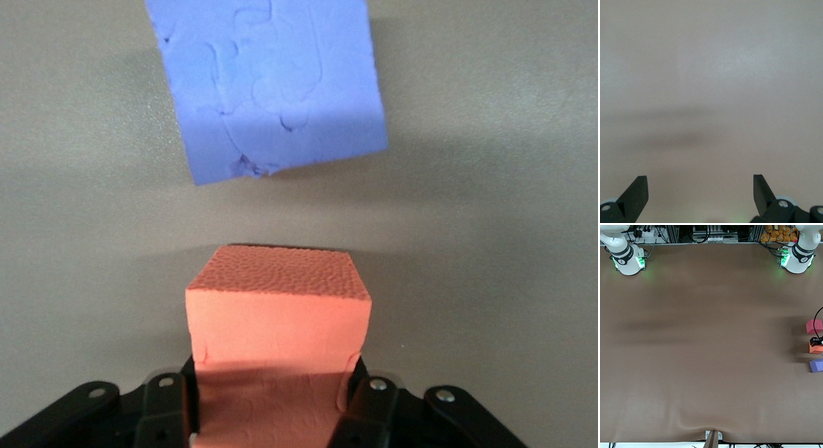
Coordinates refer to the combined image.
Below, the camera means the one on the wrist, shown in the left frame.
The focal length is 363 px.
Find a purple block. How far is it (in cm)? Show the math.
Location: (271, 85)
Edges: (171, 93), (374, 60)
Span in the image = √((374 - 171)² + (93 - 60)²) = 206 px
Real span ≈ 6.0 cm
Depth = focal length · real span / span in the image = 363 · 6.0 / 206 = 10.6 cm
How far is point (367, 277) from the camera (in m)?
0.179
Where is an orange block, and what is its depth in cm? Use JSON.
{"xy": [277, 316], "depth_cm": 11.9}
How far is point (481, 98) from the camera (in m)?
0.161
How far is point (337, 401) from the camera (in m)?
0.129
